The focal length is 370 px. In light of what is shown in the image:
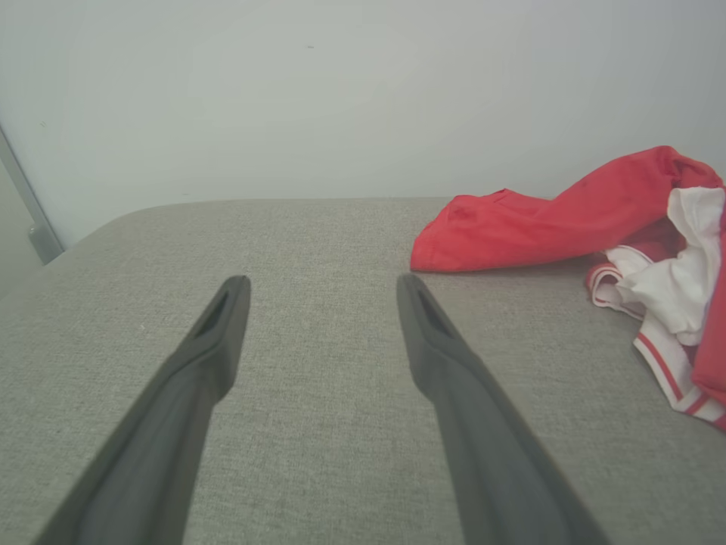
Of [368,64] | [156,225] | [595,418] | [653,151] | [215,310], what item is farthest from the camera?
[368,64]

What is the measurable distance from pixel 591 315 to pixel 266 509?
0.24m

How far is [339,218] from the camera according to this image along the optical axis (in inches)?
16.38

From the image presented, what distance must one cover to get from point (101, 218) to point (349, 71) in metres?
0.60

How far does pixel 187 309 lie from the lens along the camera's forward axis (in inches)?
11.14

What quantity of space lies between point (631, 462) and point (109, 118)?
31.99 inches

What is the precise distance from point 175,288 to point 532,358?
277mm

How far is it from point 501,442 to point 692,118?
74.5 centimetres

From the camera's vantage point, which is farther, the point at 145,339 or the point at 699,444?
the point at 145,339

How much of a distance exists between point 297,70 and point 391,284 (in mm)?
432

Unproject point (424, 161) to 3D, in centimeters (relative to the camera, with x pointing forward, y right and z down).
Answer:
(63.0, 10.3, -18.9)

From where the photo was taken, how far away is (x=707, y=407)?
19.8 centimetres

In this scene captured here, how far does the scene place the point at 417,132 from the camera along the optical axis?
60.2 centimetres

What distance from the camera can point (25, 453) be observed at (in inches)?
7.62

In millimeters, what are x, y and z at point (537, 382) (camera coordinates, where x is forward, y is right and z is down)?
(221, 100, 64)

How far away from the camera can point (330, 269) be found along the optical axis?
1.052 feet

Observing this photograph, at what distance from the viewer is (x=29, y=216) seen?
708 millimetres

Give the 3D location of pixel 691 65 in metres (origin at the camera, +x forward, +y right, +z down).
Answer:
(0.527, 0.472, -0.297)

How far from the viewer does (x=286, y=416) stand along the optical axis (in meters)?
0.21

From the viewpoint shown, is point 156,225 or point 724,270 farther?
point 156,225

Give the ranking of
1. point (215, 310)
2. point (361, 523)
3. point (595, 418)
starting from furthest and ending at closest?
point (595, 418) → point (361, 523) → point (215, 310)

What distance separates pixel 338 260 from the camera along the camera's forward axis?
333 millimetres

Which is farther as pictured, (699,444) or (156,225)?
(156,225)
